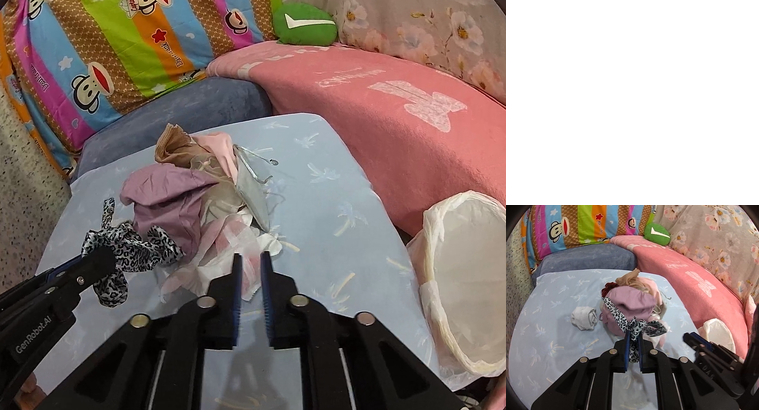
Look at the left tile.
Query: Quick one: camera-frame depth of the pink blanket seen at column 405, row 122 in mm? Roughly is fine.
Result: 288
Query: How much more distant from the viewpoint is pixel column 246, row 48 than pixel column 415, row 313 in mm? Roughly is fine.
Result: 729
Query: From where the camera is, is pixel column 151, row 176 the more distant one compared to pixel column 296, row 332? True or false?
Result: true
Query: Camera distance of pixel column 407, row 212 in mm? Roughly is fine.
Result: 346
